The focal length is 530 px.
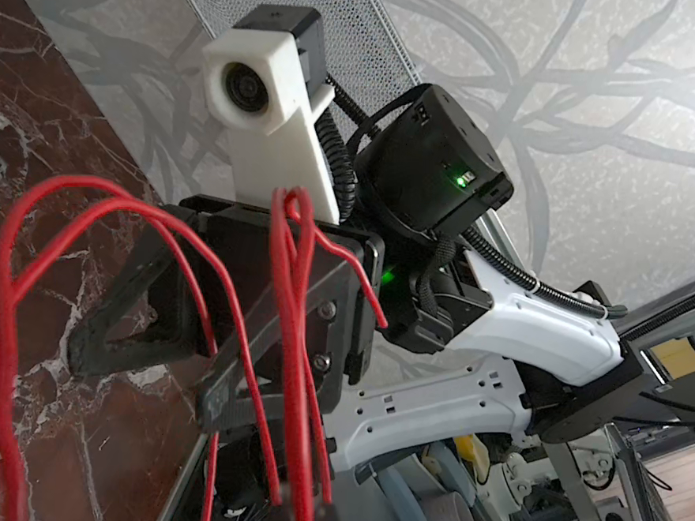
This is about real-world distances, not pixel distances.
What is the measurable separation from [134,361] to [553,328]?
32.0 centimetres

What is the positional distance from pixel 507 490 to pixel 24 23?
4.520 feet

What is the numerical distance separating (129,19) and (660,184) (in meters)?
0.76

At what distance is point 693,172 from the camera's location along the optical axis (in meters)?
0.73

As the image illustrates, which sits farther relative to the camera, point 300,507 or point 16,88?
point 16,88

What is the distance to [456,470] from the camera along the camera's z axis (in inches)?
40.63

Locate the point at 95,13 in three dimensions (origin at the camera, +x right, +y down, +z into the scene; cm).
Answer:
(-35.8, -32.7, 70.9)

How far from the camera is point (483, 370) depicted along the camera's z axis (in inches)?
20.85

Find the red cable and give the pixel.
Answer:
[294, 348]

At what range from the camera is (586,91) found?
2.300ft

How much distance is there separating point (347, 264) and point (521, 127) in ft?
1.95

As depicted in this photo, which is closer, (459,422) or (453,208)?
(453,208)

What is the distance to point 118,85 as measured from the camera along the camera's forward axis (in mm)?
746

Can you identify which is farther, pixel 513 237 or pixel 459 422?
pixel 513 237

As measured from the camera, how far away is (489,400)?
513 millimetres

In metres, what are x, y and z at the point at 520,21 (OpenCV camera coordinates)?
(0.216, -0.283, 0.676)

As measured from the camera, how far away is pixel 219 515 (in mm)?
547

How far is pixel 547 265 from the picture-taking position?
79.8 cm
